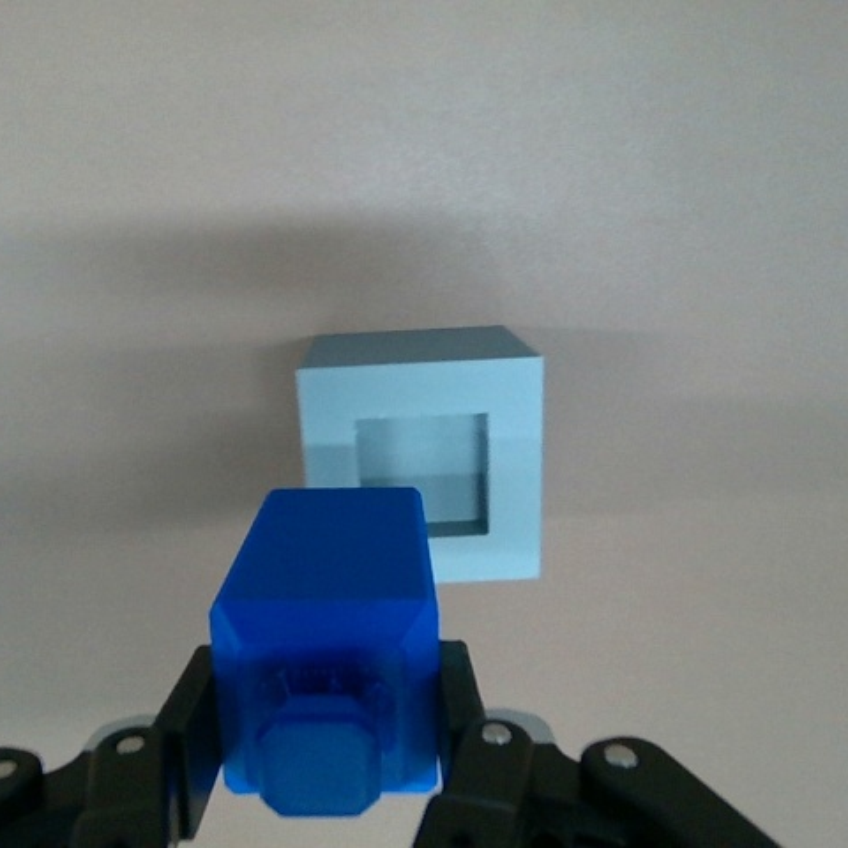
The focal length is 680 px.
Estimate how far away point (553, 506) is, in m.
0.351
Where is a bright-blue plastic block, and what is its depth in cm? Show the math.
Position in the image: (325, 608)
Endpoints: (213, 654), (439, 650)
Apparent span = √((439 − 213)² + (654 − 650)²) = 226 px
Real span ≈ 4.5 cm
Distance from the camera = focal length × real span / apparent span = 680 × 4.5 / 226 = 13.5 cm
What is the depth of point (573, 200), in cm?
31.3
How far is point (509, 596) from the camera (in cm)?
36.6
